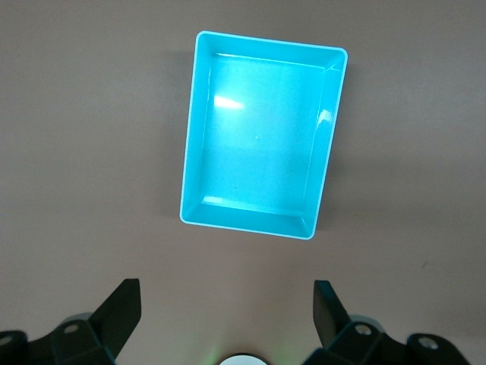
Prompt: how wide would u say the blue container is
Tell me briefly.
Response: 24.3 centimeters, roughly.

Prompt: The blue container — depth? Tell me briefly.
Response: Somewhere near 57.3 centimeters.

